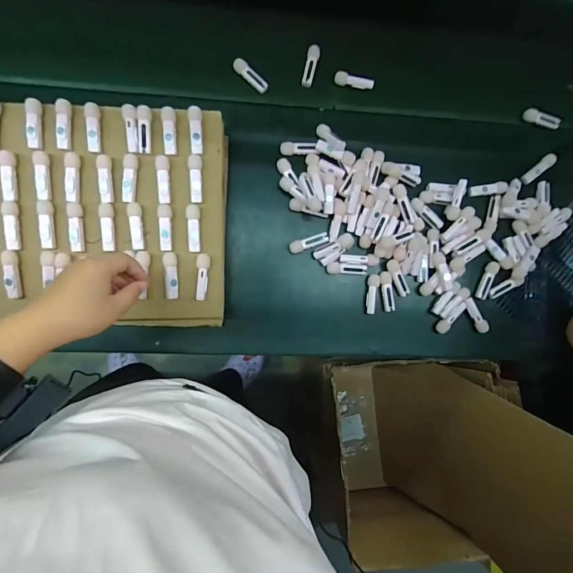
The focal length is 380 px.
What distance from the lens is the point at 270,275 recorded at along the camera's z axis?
0.624m

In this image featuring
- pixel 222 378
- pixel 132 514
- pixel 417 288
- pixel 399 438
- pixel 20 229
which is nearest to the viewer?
pixel 132 514

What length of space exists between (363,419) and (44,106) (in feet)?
3.071

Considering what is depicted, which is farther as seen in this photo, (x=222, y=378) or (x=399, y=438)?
(x=222, y=378)

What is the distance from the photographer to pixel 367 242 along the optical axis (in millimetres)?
616

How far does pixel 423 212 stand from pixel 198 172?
36.6 cm

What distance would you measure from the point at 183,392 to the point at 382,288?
14.47 inches

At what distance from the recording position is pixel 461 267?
620 mm

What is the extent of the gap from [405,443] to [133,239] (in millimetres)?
783

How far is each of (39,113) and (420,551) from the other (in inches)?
40.90

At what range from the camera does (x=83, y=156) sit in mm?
517

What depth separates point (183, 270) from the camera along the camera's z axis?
537mm

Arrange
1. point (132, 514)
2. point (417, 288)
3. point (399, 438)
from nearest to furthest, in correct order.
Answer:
point (132, 514), point (417, 288), point (399, 438)

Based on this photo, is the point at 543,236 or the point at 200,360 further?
the point at 200,360

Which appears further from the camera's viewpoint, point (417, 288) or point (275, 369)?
point (275, 369)

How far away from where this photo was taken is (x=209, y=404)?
386 mm

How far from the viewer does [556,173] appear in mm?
644

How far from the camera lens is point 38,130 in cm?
50.7

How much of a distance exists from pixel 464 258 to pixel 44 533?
62.4cm

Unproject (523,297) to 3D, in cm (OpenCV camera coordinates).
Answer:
(41.5, 1.9, 66.0)

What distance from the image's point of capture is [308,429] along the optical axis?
4.008ft

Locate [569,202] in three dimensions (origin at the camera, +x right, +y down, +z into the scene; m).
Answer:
(0.497, -0.147, 0.666)

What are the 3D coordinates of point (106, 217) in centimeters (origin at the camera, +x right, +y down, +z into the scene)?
(-24.7, -9.4, 52.0)
